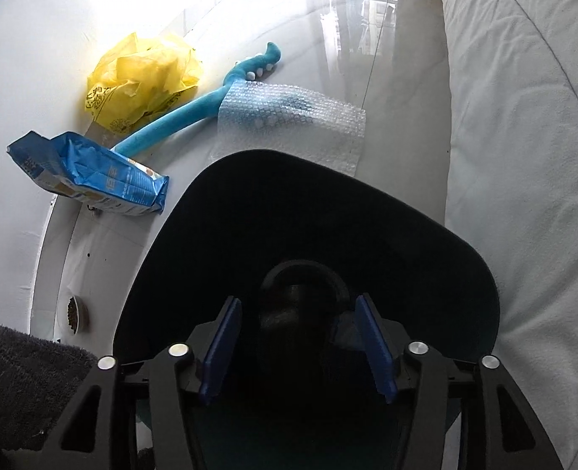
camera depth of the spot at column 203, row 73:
23.5in
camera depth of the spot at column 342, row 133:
17.7in
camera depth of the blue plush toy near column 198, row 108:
19.5in
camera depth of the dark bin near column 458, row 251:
4.7in
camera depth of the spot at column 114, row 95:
18.0in
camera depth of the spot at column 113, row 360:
2.5in
